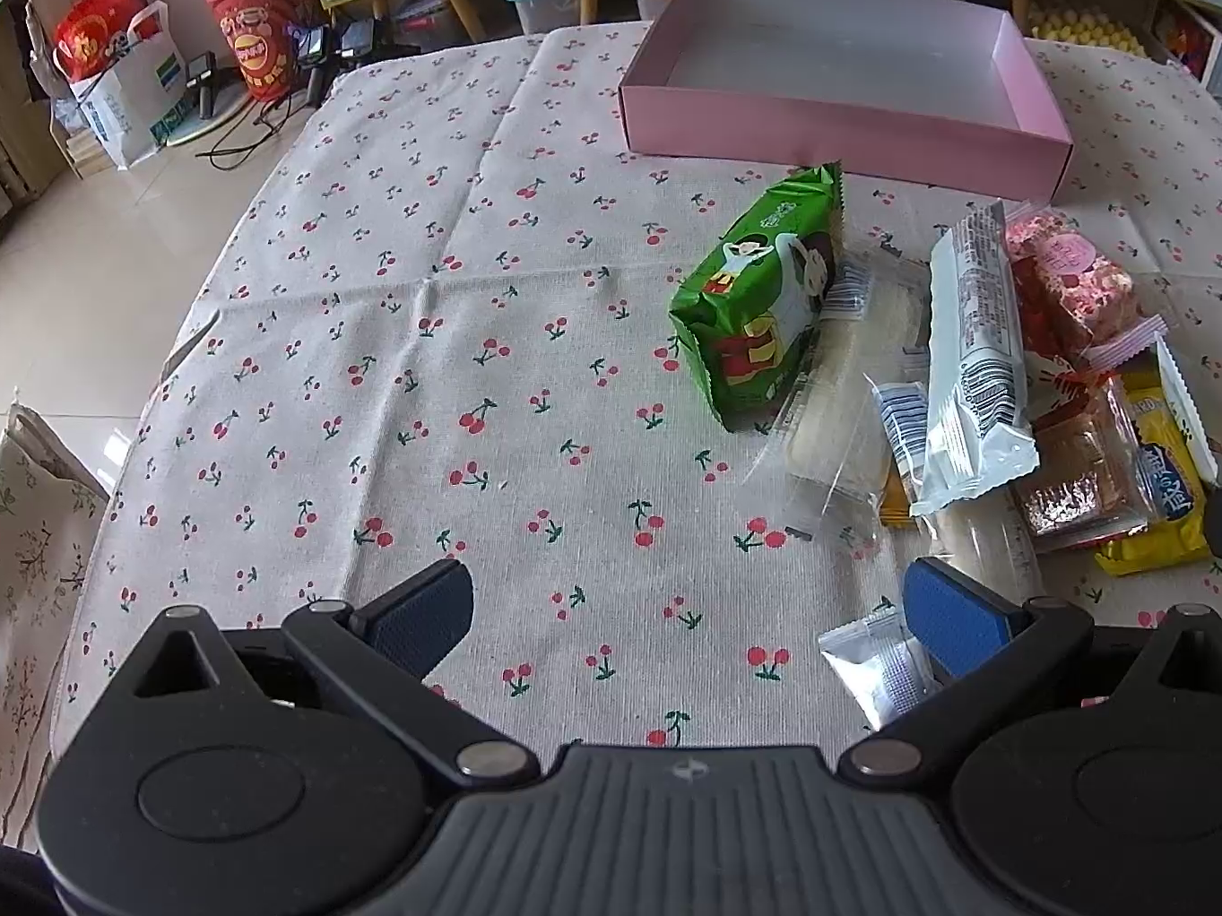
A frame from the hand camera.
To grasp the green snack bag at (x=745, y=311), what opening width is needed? 0.047 m
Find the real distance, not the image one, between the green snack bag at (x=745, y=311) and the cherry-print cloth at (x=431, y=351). 0.156 m
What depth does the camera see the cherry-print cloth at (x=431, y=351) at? 0.297 m
